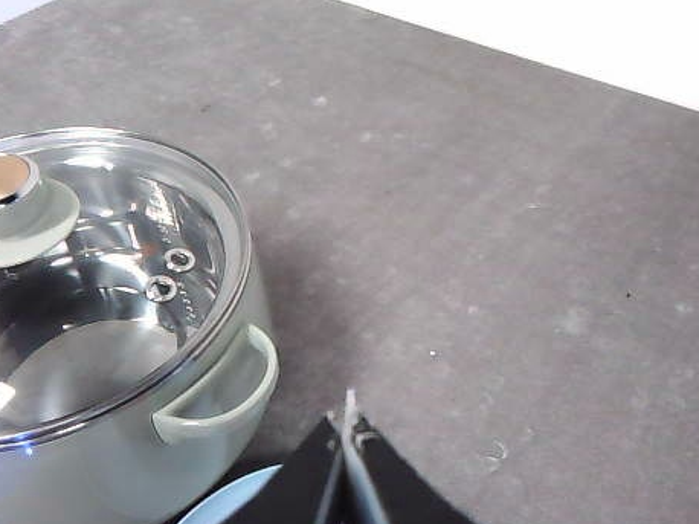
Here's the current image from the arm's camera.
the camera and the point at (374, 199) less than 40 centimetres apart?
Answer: No.
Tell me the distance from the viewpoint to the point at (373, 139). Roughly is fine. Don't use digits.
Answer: Sixty-nine centimetres.
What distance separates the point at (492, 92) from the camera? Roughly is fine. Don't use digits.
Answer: Seventy-five centimetres.
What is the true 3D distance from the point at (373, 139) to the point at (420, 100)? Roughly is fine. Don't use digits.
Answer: Nine centimetres.
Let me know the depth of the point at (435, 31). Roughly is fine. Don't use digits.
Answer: Eighty-four centimetres.
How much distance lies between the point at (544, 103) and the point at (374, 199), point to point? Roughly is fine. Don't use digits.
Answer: Twenty-four centimetres.
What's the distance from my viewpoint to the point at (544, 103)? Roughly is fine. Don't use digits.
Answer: Seventy-three centimetres.
